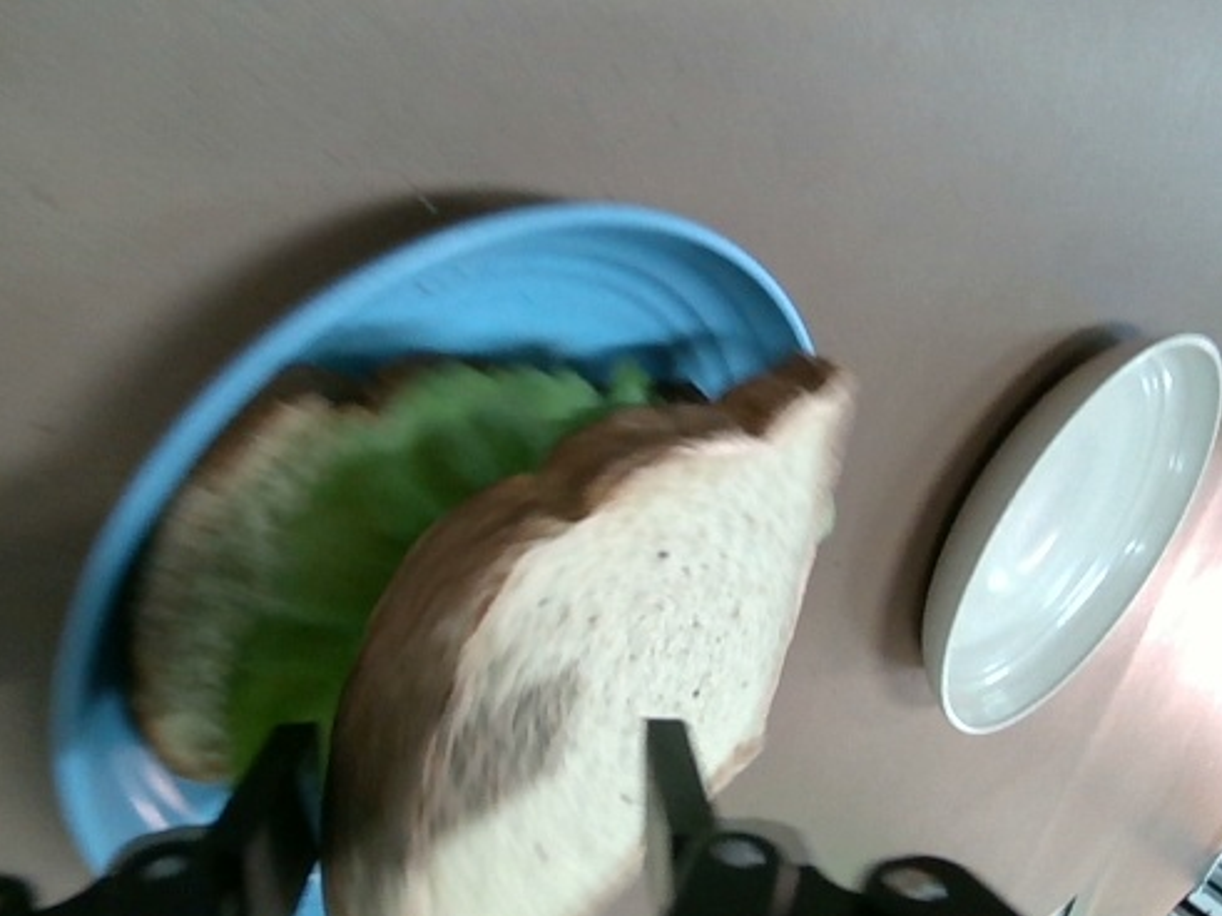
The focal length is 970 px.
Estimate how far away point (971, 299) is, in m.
0.331
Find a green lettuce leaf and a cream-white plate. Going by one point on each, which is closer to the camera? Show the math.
Green lettuce leaf: at (391, 521), depth: about 18.4 cm
Cream-white plate: at (1073, 531), depth: about 46.2 cm
Compare the depths: 18.4 < 46.2
Closer: green lettuce leaf
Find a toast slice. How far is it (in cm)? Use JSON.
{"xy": [217, 596], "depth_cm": 17.5}
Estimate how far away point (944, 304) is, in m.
0.323
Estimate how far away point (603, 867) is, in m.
0.189
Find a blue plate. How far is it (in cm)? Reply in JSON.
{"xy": [563, 257], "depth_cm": 20.7}
